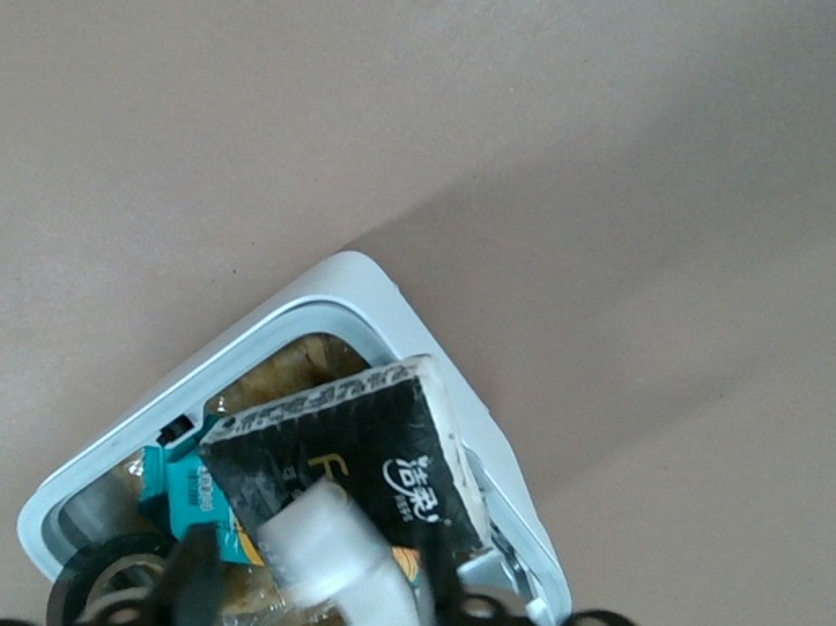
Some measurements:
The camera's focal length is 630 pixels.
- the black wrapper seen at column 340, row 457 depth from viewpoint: 18 cm
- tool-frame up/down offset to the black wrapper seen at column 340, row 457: 2 cm up
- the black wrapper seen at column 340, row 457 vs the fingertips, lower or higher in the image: higher
